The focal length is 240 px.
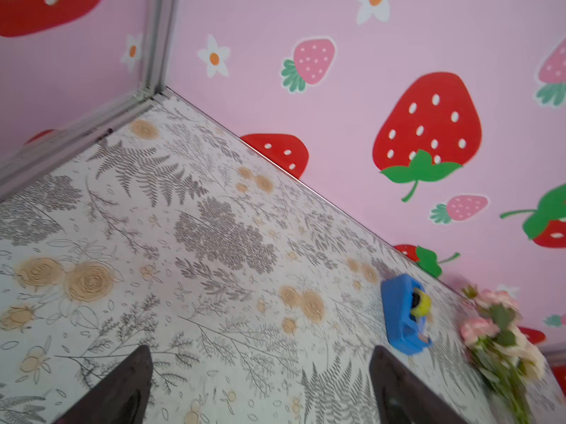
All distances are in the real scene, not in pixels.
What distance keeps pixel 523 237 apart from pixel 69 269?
744 mm

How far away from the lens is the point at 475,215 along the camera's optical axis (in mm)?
499

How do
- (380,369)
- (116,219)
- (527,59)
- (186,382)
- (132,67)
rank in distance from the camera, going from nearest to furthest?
(380,369), (186,382), (116,219), (527,59), (132,67)

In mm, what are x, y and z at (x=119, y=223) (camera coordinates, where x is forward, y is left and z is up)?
(258, 188, -12)

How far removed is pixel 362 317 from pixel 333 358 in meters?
0.090

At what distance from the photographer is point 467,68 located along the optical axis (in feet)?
1.165

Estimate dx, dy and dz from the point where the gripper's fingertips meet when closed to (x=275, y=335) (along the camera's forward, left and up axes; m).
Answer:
(0.192, 0.002, -0.088)

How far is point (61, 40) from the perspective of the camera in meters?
0.288

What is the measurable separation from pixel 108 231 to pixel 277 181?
283mm

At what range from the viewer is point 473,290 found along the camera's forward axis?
56.9 cm

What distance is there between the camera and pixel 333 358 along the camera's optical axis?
30.9 centimetres

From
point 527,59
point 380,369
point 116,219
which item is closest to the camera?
point 380,369

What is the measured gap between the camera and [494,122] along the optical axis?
39.2cm

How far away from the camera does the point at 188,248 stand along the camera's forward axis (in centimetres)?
28.6

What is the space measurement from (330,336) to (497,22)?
1.396 ft

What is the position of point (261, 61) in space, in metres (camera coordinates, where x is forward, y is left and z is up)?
(0.386, 0.036, 0.225)

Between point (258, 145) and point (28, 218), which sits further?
point (258, 145)

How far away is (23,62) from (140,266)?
0.270 meters

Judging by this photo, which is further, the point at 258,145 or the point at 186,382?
the point at 258,145

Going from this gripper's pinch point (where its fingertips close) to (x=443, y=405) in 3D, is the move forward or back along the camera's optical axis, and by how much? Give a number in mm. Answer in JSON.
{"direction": "back", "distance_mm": 24}

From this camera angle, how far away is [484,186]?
0.459m

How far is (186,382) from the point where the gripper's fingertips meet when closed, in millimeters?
175

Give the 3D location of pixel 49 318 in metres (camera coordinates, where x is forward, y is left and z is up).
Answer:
(0.185, 0.200, -0.085)

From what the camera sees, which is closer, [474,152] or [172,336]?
[172,336]

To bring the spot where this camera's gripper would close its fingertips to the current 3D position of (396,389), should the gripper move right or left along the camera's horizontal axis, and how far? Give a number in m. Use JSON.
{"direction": "right", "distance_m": 0.045}

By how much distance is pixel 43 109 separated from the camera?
28.7 centimetres

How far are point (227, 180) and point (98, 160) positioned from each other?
0.175m
